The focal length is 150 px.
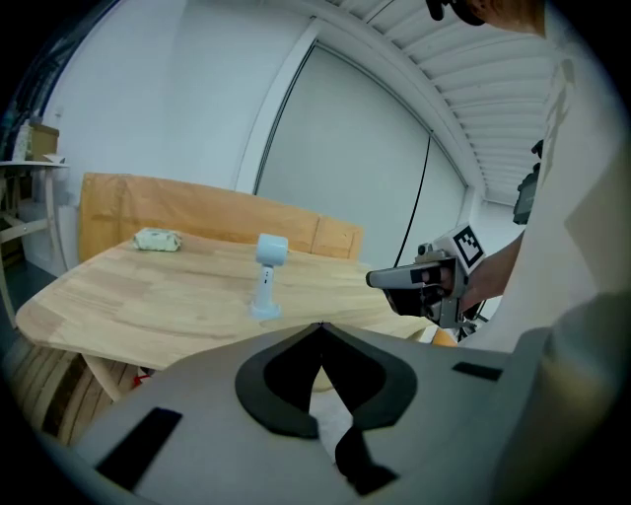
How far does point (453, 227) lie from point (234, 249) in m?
3.464

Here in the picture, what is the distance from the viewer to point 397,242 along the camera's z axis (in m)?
1.702

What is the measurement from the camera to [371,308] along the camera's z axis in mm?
470

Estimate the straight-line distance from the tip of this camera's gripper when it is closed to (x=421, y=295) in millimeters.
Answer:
192

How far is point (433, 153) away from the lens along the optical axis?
60.61 inches

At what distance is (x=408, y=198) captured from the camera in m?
1.570

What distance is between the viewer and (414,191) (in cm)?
158.1

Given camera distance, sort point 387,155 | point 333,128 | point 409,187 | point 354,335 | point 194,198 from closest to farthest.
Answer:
point 354,335 < point 194,198 < point 333,128 < point 387,155 < point 409,187

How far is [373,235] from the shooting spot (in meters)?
1.509

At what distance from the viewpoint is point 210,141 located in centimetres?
60.3

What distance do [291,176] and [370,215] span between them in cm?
84.3

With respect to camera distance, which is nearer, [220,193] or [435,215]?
[220,193]

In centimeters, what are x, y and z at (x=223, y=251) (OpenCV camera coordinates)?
(-41.8, 0.0, 59.4)

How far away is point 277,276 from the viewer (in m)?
0.520

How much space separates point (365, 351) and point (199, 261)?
0.567 meters

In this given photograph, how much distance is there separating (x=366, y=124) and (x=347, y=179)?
23.38 inches

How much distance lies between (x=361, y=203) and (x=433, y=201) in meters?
1.379

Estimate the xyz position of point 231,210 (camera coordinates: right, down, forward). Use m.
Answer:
(-0.468, -0.219, 0.724)

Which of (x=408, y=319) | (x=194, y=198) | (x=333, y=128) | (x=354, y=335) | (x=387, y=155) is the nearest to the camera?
(x=354, y=335)

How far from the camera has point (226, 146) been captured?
0.647 m

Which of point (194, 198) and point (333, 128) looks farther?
point (333, 128)

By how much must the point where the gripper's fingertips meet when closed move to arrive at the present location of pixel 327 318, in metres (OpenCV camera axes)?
(0.018, 0.120, 0.254)

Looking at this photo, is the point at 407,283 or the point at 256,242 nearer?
the point at 407,283

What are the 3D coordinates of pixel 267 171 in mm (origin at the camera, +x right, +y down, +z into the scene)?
(-360, -575, 964)

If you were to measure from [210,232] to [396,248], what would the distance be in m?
1.871

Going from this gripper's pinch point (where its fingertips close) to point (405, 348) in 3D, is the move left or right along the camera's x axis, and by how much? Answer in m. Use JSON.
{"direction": "right", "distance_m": 0.034}

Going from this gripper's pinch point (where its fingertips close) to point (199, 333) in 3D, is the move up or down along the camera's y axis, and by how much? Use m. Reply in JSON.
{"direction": "down", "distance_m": 0.091}
